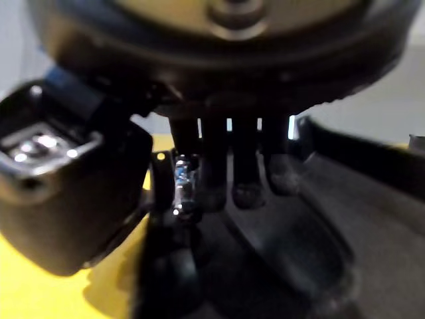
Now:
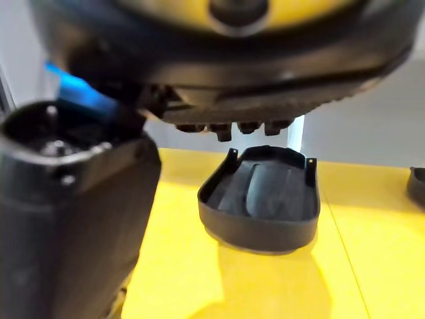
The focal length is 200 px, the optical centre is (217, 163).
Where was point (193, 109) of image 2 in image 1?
on the gripper
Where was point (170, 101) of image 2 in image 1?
on the gripper
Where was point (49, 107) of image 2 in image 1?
on the gripper
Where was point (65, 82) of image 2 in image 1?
moved
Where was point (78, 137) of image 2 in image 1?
on the gripper
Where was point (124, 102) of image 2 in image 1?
on the gripper
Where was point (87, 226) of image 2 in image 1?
on the gripper
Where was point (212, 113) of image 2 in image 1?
on the gripper
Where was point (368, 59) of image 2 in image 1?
on the gripper
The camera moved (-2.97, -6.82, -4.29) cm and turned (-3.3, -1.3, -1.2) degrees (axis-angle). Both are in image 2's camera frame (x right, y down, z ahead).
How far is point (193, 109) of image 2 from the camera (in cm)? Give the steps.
In image 1: it moves with the camera, so can't triangulate
Estimated depth ≈ 6.8 cm
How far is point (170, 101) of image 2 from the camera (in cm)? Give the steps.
In image 1: it moves with the camera, so can't triangulate
Estimated depth ≈ 6.2 cm
